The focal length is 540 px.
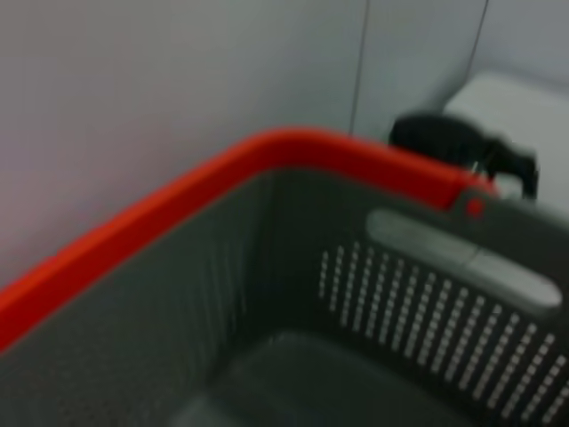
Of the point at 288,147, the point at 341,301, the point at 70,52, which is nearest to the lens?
the point at 70,52

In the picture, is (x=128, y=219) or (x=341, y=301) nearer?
(x=128, y=219)

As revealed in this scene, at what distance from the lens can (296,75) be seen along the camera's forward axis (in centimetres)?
39.2

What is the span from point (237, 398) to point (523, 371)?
19.5cm

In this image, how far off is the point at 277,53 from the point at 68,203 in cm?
17.1

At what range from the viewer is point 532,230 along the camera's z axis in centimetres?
27.3

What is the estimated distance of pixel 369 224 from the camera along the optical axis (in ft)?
1.113

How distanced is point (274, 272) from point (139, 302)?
0.115 m

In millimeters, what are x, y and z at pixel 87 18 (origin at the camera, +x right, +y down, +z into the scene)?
(-82, -85, 234)

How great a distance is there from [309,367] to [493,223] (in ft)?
0.639

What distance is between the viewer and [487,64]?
796mm

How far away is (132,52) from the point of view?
0.857ft

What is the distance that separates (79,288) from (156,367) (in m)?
0.104

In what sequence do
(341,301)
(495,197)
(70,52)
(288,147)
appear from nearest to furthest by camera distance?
(70,52)
(495,197)
(288,147)
(341,301)

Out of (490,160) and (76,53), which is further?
(490,160)

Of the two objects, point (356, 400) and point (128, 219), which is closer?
point (128, 219)

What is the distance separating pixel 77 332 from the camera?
0.877ft

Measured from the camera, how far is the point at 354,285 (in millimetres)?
375

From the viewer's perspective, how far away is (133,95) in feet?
0.898

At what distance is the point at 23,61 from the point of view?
21.9 cm

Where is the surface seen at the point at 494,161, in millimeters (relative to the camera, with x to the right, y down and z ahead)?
(172, -44, 434)

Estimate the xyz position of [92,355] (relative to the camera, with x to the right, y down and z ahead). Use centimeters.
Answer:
(-9.7, 7.2, 28.4)

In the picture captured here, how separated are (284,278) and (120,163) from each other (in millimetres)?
155
